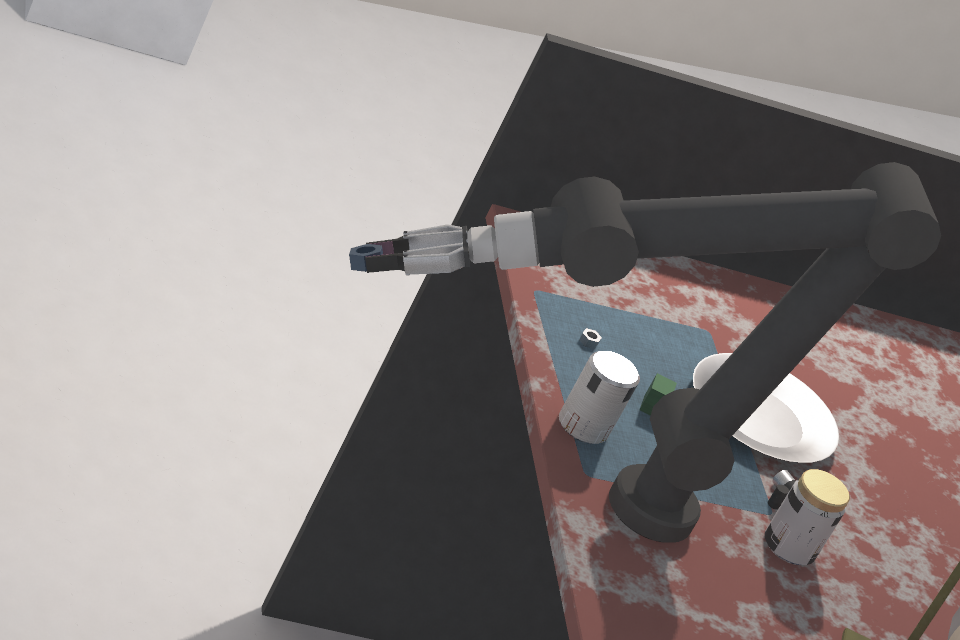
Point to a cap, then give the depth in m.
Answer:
(778, 496), 4.153 m

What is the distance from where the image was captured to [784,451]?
4.270 metres

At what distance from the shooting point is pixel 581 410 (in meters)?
4.080

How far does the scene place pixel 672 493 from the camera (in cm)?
397.7

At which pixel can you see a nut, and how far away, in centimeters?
[590, 338], 428.7 centimeters

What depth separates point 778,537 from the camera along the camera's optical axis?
4.066 m

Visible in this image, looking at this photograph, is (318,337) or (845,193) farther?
(318,337)

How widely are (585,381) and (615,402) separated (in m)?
0.049

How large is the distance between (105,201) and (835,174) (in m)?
1.714

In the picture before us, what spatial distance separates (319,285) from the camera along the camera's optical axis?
230.67 inches

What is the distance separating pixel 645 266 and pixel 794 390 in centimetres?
30.5

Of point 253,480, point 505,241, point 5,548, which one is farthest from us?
point 253,480

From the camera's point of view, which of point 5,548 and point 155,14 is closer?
point 5,548

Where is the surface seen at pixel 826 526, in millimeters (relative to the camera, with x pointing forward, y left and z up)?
(4039, -459, -274)

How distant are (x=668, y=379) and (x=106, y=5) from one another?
2.303 metres

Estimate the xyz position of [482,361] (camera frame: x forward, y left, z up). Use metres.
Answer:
(4.764, -0.004, -0.065)

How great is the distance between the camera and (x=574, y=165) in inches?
179.16

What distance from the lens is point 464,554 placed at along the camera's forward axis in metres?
5.012

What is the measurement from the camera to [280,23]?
258.85 inches
